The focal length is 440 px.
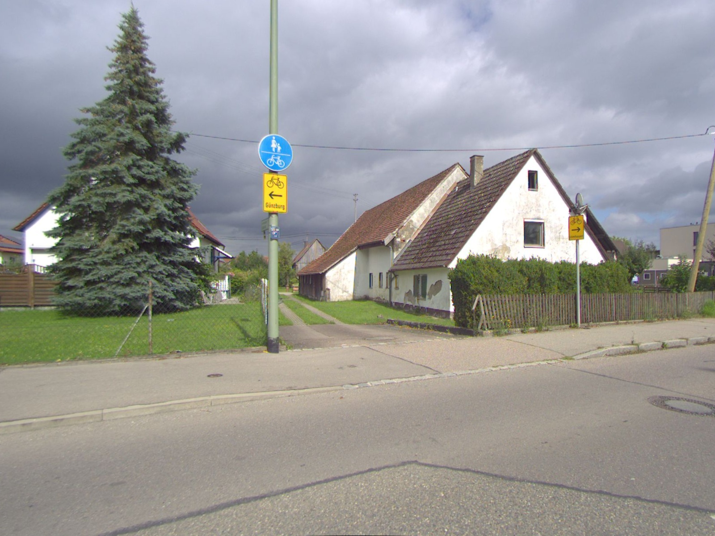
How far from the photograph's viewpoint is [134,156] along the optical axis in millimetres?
17902

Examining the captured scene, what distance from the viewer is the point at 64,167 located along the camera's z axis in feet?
59.7

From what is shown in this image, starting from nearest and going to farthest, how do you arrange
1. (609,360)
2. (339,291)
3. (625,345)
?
(609,360), (625,345), (339,291)

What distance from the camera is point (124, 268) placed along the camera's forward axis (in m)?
17.0

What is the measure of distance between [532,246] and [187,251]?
15840mm

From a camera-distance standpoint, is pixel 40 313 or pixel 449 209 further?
pixel 449 209

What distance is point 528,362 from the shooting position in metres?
7.15

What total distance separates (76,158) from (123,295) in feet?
18.2

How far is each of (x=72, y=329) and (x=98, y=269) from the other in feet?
15.8

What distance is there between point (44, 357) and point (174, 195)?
11814mm

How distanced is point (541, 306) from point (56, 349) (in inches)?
443

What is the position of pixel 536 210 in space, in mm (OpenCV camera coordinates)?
(8285, -2542, 20214)

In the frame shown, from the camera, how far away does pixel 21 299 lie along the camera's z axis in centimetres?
1993

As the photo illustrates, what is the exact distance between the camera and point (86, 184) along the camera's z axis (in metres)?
17.2

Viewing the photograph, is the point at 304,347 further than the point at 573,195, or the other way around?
the point at 573,195

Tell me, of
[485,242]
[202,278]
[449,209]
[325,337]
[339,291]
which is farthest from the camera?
[339,291]

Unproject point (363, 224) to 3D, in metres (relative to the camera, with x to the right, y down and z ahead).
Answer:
(0.58, -3.56, 37.22)

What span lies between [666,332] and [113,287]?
1782cm

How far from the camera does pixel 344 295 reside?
30.8m

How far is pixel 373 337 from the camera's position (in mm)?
9312

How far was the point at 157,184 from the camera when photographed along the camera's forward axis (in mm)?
18439

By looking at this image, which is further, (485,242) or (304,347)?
(485,242)

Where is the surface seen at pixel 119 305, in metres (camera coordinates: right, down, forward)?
(-9.33, 1.43, 17.38)
